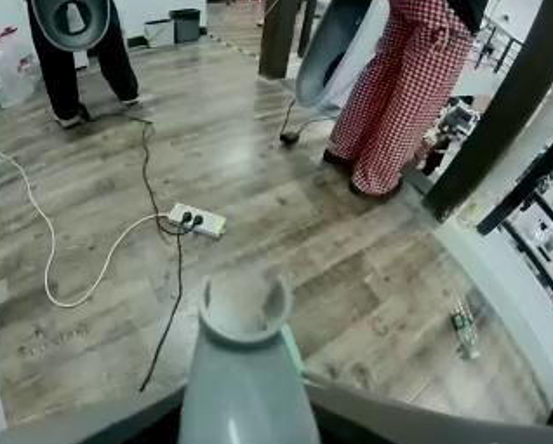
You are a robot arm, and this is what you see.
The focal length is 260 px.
Input: Identify the one closer to the camera: pixel (159, 96) or pixel (320, 199).
Output: Pixel (320, 199), by the look of it.
Input: Distance from camera: which is greater, pixel (386, 176) or pixel (179, 44)?
Output: It would be pixel (179, 44).
Input: What depth does the camera see pixel (77, 61) at? Roughly is fine.
Output: 1.7 m.
Input: Say the depth of pixel (2, 183). Roughly is fine.
Output: 0.9 m.
